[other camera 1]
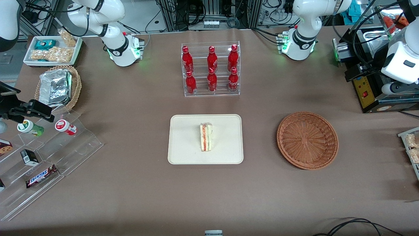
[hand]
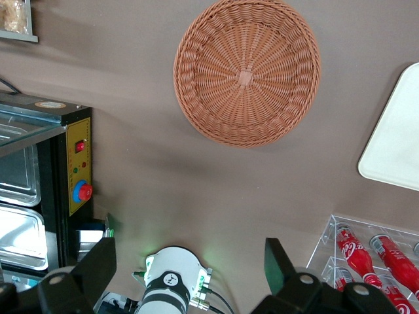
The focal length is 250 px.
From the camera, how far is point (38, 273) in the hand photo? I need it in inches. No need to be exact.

27

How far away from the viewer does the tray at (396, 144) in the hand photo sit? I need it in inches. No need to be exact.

23

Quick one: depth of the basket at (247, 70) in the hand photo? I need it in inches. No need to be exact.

21

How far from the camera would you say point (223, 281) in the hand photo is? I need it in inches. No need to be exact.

31

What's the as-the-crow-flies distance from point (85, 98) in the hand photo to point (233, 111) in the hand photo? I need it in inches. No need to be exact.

14

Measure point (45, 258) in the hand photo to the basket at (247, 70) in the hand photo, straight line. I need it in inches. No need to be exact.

28

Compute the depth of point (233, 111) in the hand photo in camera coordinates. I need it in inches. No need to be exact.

23

